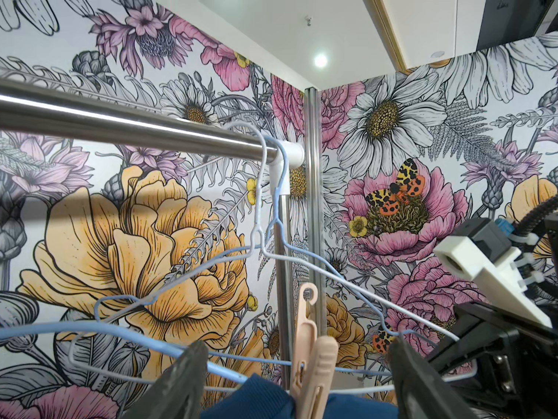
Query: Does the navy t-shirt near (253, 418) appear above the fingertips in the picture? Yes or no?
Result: No.
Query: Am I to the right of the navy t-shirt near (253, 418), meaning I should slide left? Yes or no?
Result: Yes
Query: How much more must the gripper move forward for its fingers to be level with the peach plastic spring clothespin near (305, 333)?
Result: Looks like 40 mm.
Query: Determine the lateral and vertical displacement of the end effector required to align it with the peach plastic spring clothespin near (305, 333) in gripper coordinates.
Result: It's 2 mm to the right and 38 mm down in the gripper's frame.
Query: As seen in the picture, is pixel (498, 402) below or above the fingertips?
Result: In the picture, pixel (498, 402) is below the fingertips.
